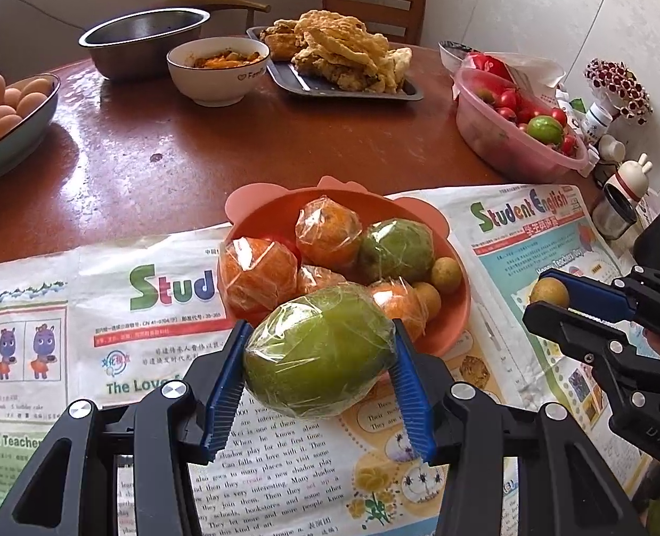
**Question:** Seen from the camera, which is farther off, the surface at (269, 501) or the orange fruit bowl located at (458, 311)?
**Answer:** The orange fruit bowl located at (458, 311)

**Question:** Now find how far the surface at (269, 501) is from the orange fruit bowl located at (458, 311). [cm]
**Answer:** 15.6 cm

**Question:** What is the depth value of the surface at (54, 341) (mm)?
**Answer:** 147 mm

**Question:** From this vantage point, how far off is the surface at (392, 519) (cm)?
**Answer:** 13.8 cm

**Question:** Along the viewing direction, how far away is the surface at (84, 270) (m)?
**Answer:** 0.175 m

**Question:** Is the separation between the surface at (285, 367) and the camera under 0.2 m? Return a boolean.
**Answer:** True

